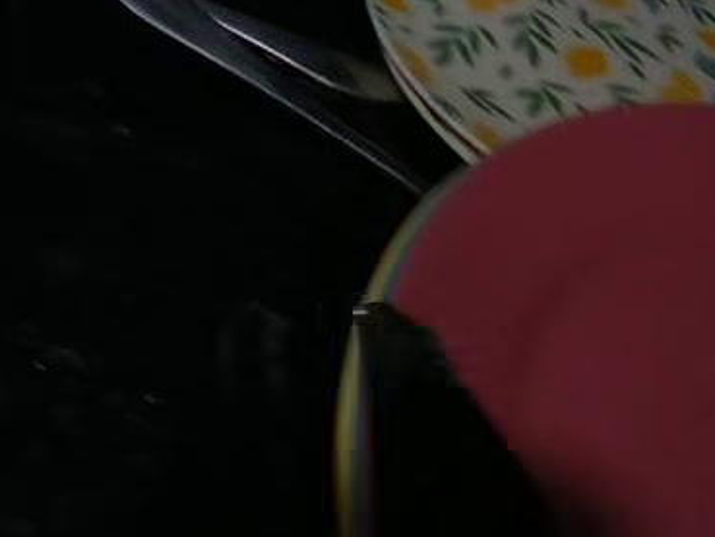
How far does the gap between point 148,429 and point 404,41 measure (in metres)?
0.150

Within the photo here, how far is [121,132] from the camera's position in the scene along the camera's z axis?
0.205 meters

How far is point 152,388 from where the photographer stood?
0.542ft

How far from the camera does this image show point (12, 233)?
17.6 cm

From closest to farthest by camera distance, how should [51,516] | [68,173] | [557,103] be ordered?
[51,516]
[68,173]
[557,103]

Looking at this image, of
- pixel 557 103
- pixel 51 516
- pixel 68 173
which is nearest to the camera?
pixel 51 516

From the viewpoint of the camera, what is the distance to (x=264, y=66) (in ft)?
0.773

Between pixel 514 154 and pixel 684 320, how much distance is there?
0.159 ft

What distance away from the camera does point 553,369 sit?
0.504 ft

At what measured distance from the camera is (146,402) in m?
0.163

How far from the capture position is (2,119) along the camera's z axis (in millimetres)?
197

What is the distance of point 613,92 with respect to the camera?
0.272m

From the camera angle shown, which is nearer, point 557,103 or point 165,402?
point 165,402

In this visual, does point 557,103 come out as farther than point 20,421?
Yes

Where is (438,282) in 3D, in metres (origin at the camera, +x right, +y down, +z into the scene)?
(0.014, 0.002, 0.143)

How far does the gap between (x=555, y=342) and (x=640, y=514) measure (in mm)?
33

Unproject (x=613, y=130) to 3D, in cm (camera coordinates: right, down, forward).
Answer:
(5.6, -3.1, 17.9)

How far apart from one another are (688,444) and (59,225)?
140mm

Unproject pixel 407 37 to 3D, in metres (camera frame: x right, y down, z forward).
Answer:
(0.016, -0.075, 0.254)

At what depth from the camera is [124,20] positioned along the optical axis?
235mm

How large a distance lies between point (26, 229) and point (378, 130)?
0.352 feet

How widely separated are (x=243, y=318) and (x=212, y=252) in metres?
0.020
